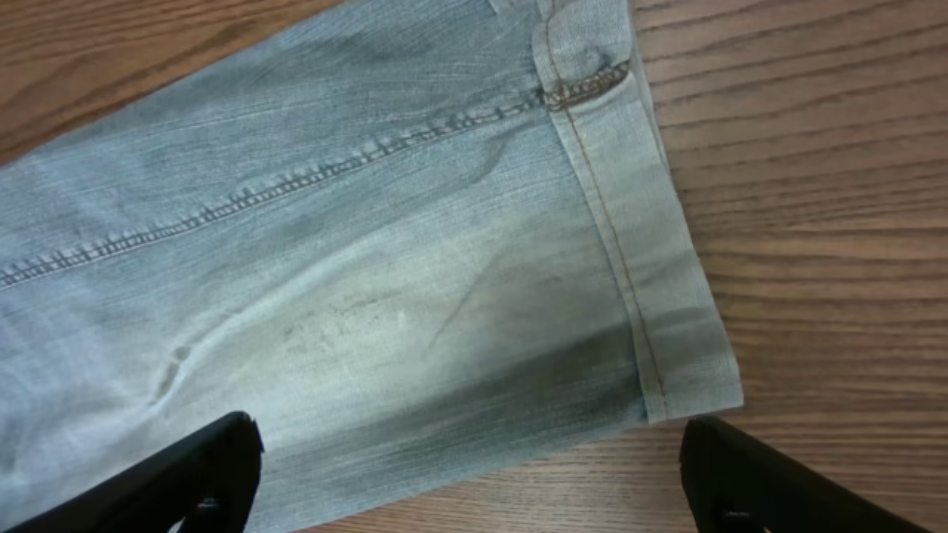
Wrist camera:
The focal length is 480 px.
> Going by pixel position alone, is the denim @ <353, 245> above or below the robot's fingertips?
The denim @ <353, 245> appears above the robot's fingertips in the picture.
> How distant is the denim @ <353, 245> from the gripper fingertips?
About 0.162 m straight-line.
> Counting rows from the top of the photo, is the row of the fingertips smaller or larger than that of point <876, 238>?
The row number is larger for the fingertips.
